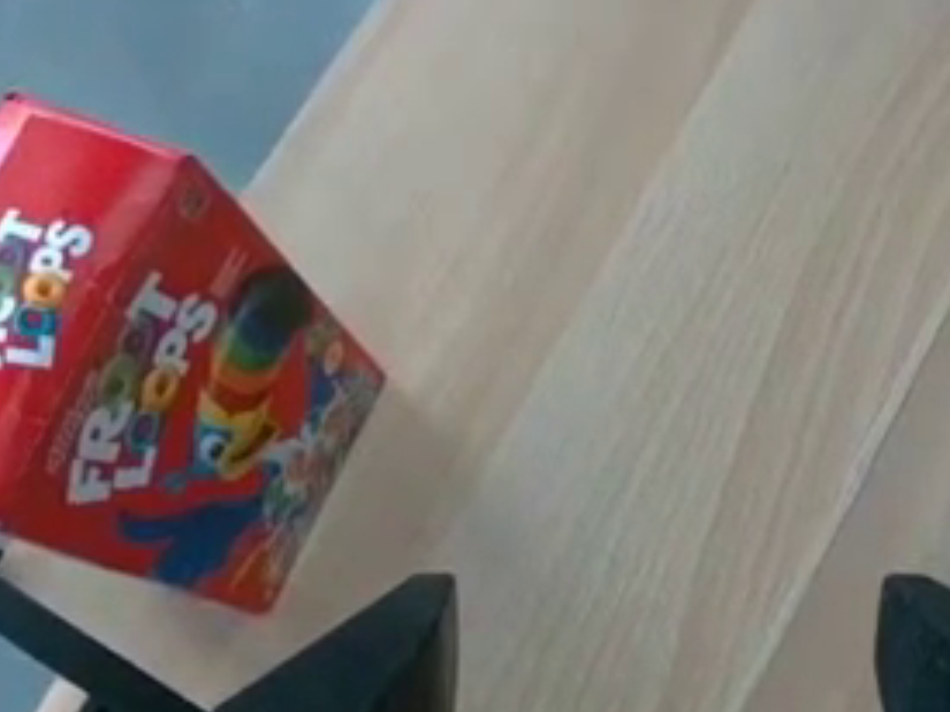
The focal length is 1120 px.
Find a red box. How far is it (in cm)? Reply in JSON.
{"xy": [108, 409], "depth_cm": 20.1}
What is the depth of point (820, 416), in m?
0.290
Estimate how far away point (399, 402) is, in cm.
30.5
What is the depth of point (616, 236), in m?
0.312
